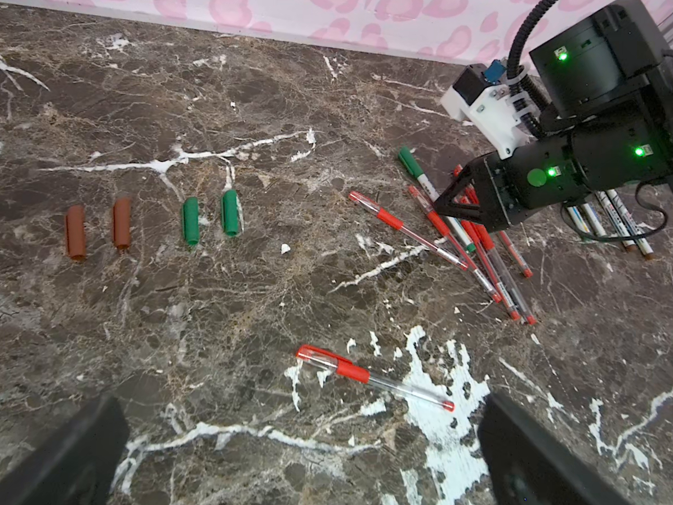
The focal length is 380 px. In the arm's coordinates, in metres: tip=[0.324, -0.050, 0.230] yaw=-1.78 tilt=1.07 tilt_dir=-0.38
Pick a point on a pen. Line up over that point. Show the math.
Pen: pixel (314, 355)
Where the gripper would land: (202, 450)
Error right in the image: about 0.084 m
Error up in the image: about 0.063 m
Image right, in the arm's axes = (cos(yaw), sin(yaw)) = (cos(-1.78), sin(-1.78)) = (-0.208, -0.978)
Image up, in the arm's axes = (-sin(yaw), cos(yaw)) = (0.978, -0.208)
Move = error right * image right + error up * image up = 0.084 * (-0.208, -0.978) + 0.063 * (0.978, -0.208) = (0.044, -0.095) m
New position = tip + move = (0.324, -0.050) + (0.044, -0.095) = (0.368, -0.145) m
Length of the move = sqrt(0.044^2 + (-0.095)^2) = 0.105 m
Lined up before moving (within 0.02 m)? 0.105 >= 0.02, so no
